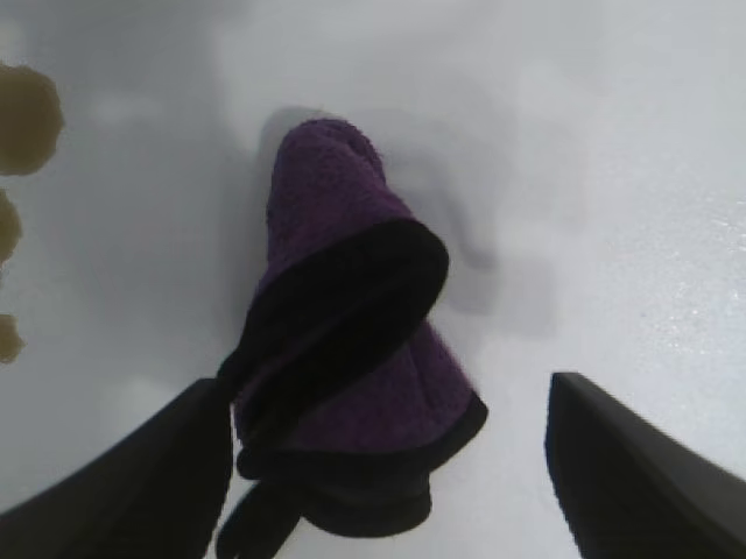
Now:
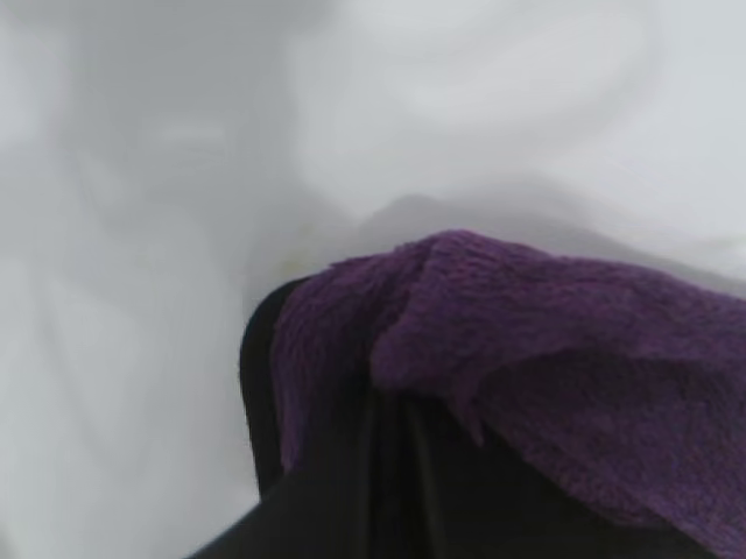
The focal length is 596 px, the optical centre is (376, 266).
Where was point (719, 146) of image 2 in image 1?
out of view
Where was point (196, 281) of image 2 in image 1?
out of view
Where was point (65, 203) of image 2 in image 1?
out of view
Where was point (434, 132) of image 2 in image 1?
out of view
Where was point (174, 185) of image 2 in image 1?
out of view
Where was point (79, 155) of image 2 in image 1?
out of view
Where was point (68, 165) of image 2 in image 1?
out of view
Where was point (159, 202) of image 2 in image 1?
out of view
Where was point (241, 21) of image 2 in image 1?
out of view
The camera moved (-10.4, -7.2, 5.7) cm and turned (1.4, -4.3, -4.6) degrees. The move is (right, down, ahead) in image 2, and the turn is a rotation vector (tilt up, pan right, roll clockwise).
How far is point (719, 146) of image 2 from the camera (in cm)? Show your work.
Match in image 1: out of view, so can't triangulate
Depth by eye ~ 11.3 cm
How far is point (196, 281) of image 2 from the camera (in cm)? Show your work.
Match in image 1: out of view, so can't triangulate
Depth by eye ~ 13.4 cm
